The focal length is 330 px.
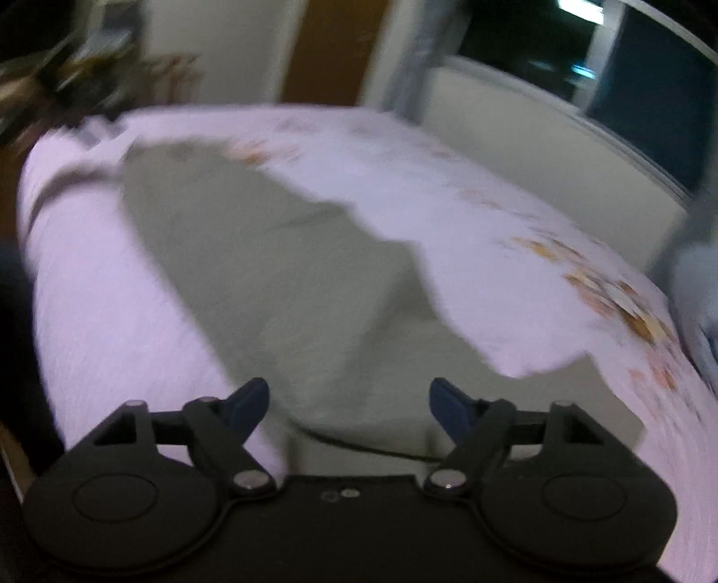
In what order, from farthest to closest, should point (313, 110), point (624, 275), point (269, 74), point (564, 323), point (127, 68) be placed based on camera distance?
point (269, 74) > point (127, 68) > point (313, 110) > point (624, 275) > point (564, 323)

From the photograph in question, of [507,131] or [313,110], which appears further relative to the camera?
[507,131]

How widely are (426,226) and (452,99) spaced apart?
1524 mm

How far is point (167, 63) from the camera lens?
4.592 feet

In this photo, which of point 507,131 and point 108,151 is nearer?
point 108,151

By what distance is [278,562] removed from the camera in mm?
37

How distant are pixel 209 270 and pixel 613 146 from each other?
1.81 meters

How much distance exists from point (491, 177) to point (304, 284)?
0.97 m

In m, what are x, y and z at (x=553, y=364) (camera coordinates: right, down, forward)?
(0.228, 0.064, 0.336)

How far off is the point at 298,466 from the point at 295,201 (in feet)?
1.08

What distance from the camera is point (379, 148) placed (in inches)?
32.39

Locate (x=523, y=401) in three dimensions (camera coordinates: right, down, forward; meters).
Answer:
(0.155, 0.085, 0.273)

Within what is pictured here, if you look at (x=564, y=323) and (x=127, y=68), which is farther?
(x=127, y=68)

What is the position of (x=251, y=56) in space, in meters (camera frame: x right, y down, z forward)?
(-0.810, -1.930, 1.898)

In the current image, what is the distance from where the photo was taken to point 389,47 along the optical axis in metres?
1.56

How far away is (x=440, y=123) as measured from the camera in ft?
5.35

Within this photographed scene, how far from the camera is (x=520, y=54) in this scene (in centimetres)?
123.2

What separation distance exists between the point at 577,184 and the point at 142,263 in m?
1.77

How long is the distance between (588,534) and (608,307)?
0.67 meters

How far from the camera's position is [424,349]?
293mm

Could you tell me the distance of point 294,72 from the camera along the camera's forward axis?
202.5 cm

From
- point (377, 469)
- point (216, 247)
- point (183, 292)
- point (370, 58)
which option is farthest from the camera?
point (370, 58)

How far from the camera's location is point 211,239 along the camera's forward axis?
320 millimetres
